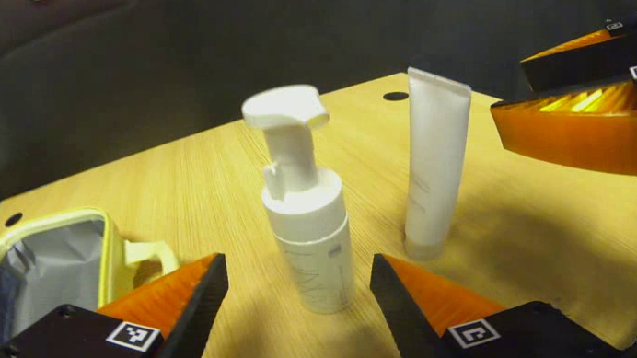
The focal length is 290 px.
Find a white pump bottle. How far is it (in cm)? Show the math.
Pixel: (306, 209)
Edge pixels: (266, 209), (343, 191)
Size in pixels = √((343 - 266)² + (209 - 191)²) = 79 px
Real size ≈ 4.1 cm
Depth = focal length × real size / size in pixels = 290 × 4.1 / 79 = 15.1 cm
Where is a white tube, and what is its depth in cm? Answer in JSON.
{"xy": [435, 163], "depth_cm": 18.7}
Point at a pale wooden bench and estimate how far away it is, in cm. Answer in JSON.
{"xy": [537, 236], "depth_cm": 22.8}
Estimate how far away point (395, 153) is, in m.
0.437
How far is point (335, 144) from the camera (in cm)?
48.7
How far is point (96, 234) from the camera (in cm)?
28.9
